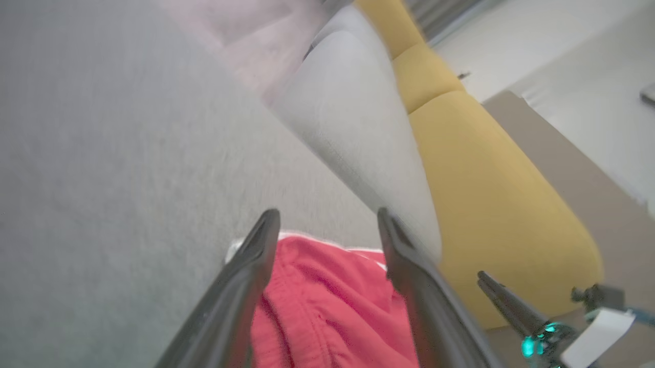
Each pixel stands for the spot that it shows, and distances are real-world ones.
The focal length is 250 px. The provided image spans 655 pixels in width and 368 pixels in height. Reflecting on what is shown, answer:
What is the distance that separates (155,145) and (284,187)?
0.120 meters

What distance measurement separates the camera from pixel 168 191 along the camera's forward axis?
153 millimetres

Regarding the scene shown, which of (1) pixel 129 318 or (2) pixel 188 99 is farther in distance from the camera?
(2) pixel 188 99

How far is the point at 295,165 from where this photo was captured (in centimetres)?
29.3

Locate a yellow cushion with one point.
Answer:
[486,193]

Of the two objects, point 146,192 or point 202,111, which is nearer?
point 146,192

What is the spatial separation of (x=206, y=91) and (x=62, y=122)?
4.70 inches

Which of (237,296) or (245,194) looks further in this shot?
(245,194)

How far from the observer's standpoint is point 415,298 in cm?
7.1

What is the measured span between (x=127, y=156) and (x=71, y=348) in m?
0.099

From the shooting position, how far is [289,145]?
0.999ft

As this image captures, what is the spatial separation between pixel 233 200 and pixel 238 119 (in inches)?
3.74

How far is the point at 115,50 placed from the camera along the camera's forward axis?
163 mm

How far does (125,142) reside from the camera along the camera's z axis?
14.4cm

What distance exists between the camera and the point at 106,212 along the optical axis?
0.400 feet

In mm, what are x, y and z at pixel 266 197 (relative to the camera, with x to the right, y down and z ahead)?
(-55, 2, 225)

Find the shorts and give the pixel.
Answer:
(327, 306)

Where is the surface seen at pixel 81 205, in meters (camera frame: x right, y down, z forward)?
(-0.118, 0.005, 0.115)

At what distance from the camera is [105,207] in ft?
0.402
